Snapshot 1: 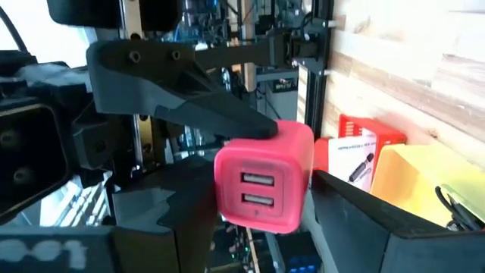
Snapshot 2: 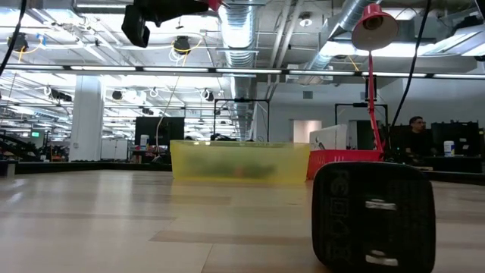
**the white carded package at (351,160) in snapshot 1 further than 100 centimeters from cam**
No.

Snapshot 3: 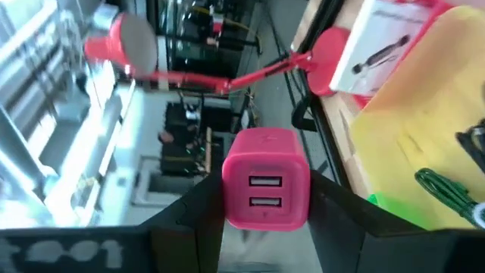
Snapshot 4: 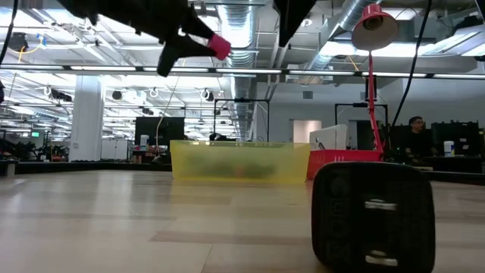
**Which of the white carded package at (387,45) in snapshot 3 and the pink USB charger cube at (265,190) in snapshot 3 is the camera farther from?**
The white carded package.

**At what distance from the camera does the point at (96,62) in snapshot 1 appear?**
9.9 centimeters.

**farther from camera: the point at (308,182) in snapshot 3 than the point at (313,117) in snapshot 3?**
No.

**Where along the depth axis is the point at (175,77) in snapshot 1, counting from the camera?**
12.8 centimeters.

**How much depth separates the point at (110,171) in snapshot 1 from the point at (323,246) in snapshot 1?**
293.5 centimeters.

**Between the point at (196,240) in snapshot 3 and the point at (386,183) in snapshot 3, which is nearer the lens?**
The point at (196,240) in snapshot 3.

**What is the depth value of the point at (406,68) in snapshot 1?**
35.7 centimeters.

